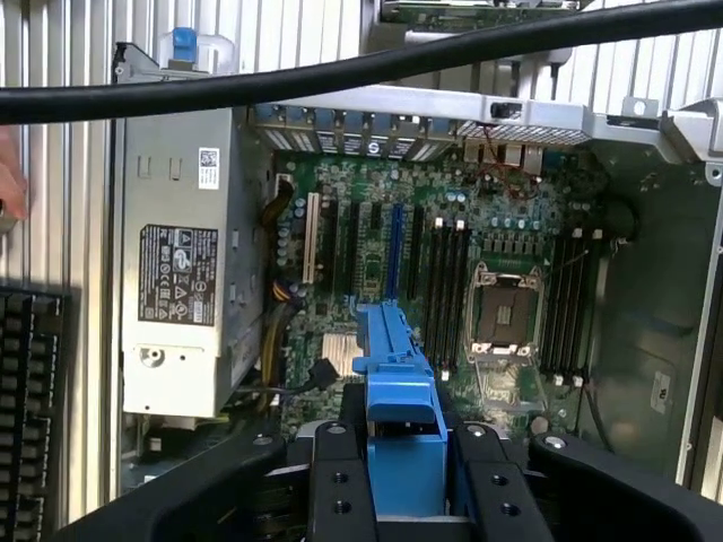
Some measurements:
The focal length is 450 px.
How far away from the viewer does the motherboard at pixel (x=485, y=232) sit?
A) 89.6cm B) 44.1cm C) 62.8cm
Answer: B
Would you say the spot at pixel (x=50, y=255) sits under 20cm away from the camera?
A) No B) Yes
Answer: A
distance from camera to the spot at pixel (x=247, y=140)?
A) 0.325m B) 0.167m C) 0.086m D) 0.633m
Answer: A
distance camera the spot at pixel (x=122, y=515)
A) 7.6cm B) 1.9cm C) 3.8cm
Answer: A
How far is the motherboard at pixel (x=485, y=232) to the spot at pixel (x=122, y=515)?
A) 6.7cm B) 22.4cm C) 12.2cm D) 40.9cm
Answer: D
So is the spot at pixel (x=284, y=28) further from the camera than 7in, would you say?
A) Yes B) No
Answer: A
